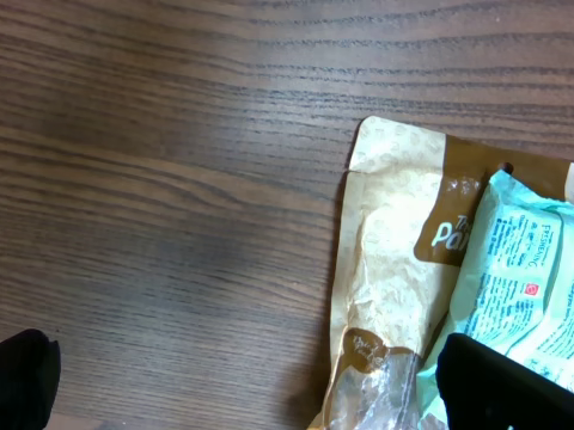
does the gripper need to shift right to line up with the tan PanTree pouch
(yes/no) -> yes
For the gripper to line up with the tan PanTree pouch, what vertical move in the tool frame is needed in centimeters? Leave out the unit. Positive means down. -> -0.8
